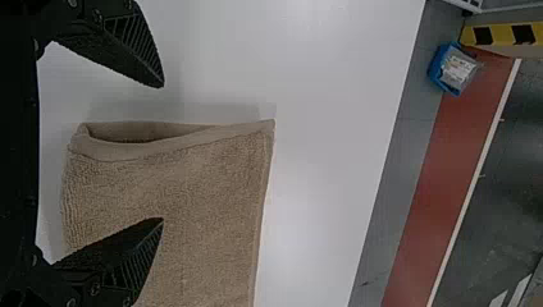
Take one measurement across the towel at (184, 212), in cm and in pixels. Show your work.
Real size ≈ 17.0 cm
Edge pixels: (62, 212), (261, 212)
Size in pixels = 261 − 62 = 199 px
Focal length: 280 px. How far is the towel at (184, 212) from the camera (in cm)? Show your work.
Depth = focal length × real size / size in pixels = 280 × 17.0 / 199 = 23.9 cm
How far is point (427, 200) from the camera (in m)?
2.142
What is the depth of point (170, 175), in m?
0.233
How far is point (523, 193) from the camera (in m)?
3.298
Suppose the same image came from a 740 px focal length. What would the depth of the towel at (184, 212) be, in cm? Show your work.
Depth = focal length × real size / size in pixels = 740 × 17.0 / 199 = 63.2 cm
